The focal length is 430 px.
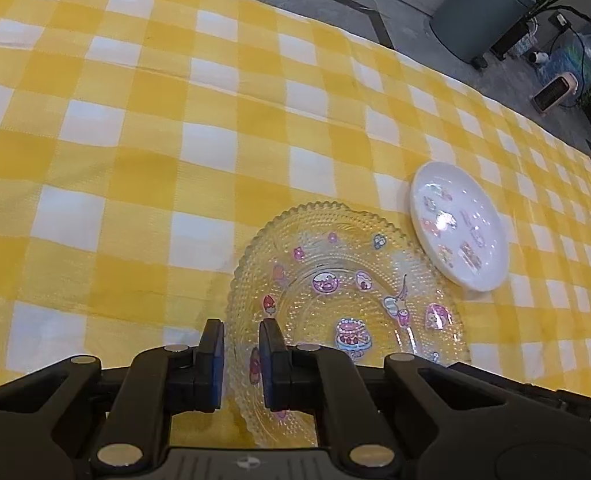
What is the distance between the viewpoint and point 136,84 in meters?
0.211

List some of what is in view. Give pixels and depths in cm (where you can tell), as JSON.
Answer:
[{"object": "grey bin", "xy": [481, 16], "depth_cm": 127.4}, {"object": "clear glass plate", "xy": [352, 298]}, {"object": "yellow-and-white checked cloth", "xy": [73, 166], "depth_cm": 17.5}]

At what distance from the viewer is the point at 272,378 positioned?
10.3cm

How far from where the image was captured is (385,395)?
93 mm

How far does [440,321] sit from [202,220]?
0.136 metres

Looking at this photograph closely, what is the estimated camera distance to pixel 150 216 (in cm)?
18.4

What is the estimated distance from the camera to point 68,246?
160 millimetres

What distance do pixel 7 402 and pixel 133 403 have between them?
0.027m

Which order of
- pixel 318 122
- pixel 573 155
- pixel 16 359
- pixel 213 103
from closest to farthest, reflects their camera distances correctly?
pixel 16 359
pixel 213 103
pixel 318 122
pixel 573 155

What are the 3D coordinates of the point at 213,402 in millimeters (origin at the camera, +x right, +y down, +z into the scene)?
(-19, 40, 98)

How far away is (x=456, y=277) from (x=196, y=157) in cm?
17.0

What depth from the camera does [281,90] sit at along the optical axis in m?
0.262

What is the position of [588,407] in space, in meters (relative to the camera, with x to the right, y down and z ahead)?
(0.116, 0.065, 0.129)

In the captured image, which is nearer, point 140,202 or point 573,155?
point 140,202

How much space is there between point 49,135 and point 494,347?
0.290 metres

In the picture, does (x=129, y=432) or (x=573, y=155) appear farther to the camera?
(x=573, y=155)

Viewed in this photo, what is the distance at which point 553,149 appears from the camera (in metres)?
0.475

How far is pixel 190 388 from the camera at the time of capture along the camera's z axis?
9.5 centimetres
